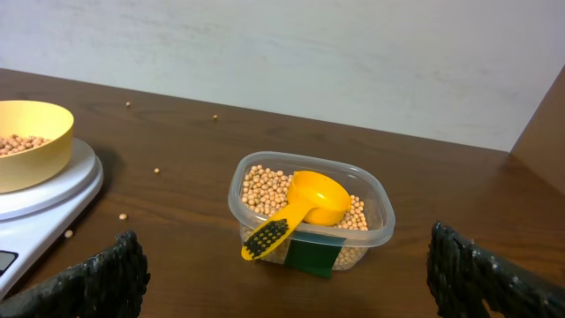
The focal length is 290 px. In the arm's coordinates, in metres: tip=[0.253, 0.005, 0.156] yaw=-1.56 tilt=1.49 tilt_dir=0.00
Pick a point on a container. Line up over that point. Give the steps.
Container: pixel (354, 177)
Where the gripper would land: below the picture
Error right in the picture ≈ 0.100 m
Error up in the picture ≈ 0.210 m
Picture right, in the arm's axes = (cos(yaw), sin(yaw)) = (cos(-1.56), sin(-1.56)) = (0.011, -1.000)
Picture up, in the arm's axes = (-sin(yaw), cos(yaw)) = (1.000, 0.011)
Move = error right × picture right + error up × picture up = 0.100 × (0.011, -1.000) + 0.210 × (1.000, 0.011) = (0.211, -0.098) m
Goal = tip + move = (0.253, 0.005) + (0.211, -0.098) = (0.464, -0.093) m
Distance to move = √(0.211² + (-0.098)²) = 0.233 m
Already lined up (within 0.02 m)? 0.233 ≥ 0.02, so no
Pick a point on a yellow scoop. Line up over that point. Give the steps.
Yellow scoop: pixel (319, 206)
Where the gripper would land: below the picture
Error right in the picture ≈ 0.050 m
Error up in the picture ≈ 0.143 m
Picture right, in the arm's axes = (cos(yaw), sin(yaw)) = (cos(-1.56), sin(-1.56)) = (0.011, -1.000)
Picture up, in the arm's axes = (-sin(yaw), cos(yaw)) = (1.000, 0.011)
Move = error right × picture right + error up × picture up = 0.050 × (0.011, -1.000) + 0.143 × (1.000, 0.011) = (0.144, -0.048) m
Goal = tip + move = (0.253, 0.005) + (0.144, -0.048) = (0.397, -0.043) m
Distance to move = √(0.144² + (-0.048)²) = 0.152 m
Already lined up (within 0.02 m)? 0.152 ≥ 0.02, so no
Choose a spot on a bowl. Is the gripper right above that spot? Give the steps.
Bowl: pixel (30, 118)
Where the gripper would land: below the picture
Error right in the picture ≈ -0.265 m
Error up in the picture ≈ 0.224 m
Picture right, in the arm's axes = (cos(yaw), sin(yaw)) = (cos(-1.56), sin(-1.56)) = (0.011, -1.000)
Picture up, in the arm's axes = (-sin(yaw), cos(yaw)) = (1.000, 0.011)
Move = error right × picture right + error up × picture up = -0.265 × (0.011, -1.000) + 0.224 × (1.000, 0.011) = (0.221, 0.267) m
Goal = tip + move = (0.253, 0.005) + (0.221, 0.267) = (0.474, 0.272) m
Distance to move = √(0.221² + 0.267²) = 0.347 m
Lined up (within 0.02 m)? 0.347 ≥ 0.02, so no
